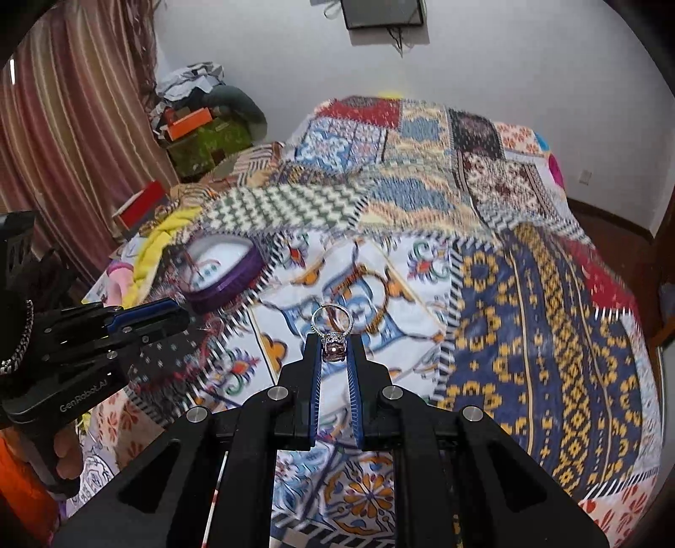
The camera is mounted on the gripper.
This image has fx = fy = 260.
- the purple box at (224, 270) depth value: 28 centimetres
- nearer the camera, the pink stone at (333, 348) or pixel (274, 135): the pink stone at (333, 348)
- sensor-to-pixel (499, 288) distance: 20 centimetres
